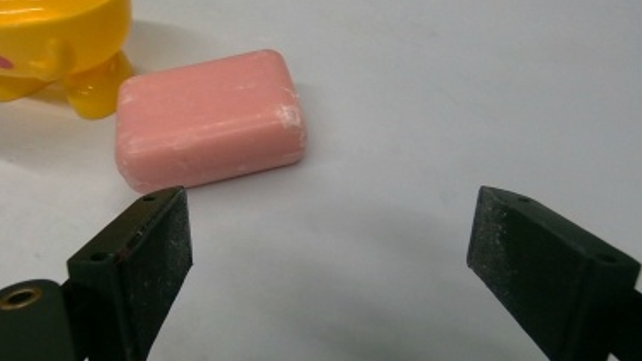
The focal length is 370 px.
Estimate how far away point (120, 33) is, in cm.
16.7
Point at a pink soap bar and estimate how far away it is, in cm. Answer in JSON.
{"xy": [210, 123], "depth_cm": 14.4}
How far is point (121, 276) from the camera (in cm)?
6.7
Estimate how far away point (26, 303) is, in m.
0.061
